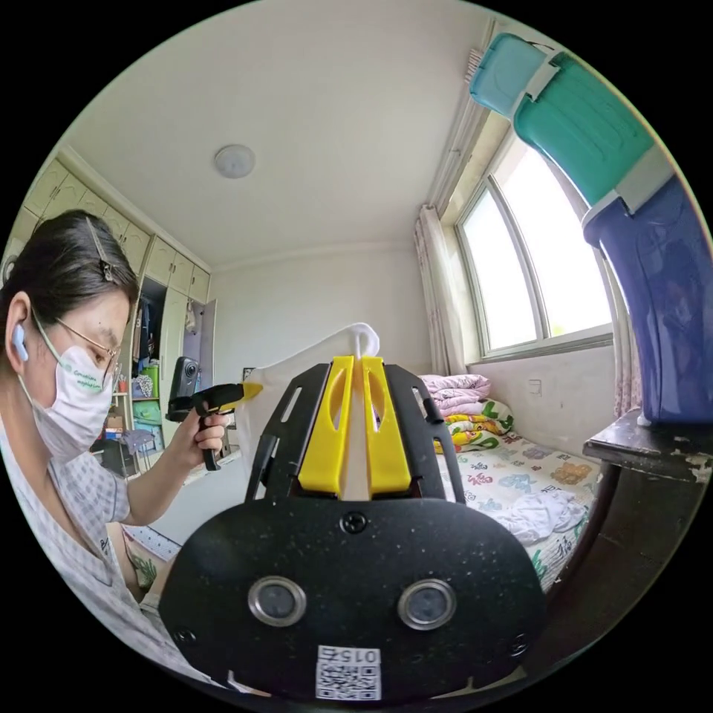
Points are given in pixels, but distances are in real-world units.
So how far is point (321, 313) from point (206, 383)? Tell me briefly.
~2.55 m

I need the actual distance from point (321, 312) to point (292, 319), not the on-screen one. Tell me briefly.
Roughly 0.54 m in a straight line.

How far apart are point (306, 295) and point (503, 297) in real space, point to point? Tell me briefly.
Somewhere around 3.13 m.

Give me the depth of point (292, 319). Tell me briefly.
Maybe 3.61 m.

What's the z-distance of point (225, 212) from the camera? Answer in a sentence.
The camera is 2.47 m from point (225, 212).

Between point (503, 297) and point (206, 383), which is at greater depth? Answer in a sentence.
Point (206, 383) is more distant.

